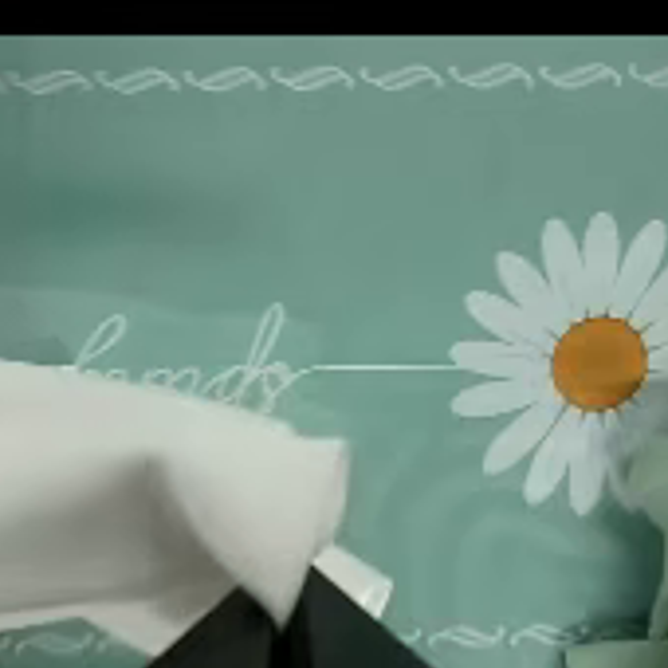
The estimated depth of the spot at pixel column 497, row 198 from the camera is 15.7 inches.
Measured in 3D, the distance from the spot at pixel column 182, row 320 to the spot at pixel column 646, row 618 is 9.6 inches.
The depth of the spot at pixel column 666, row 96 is 15.8 inches.
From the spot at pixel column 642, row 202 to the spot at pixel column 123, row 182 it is 8.8 inches.
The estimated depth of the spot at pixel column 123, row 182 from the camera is 15.5 inches.
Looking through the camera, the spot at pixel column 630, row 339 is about 15.7 inches away.
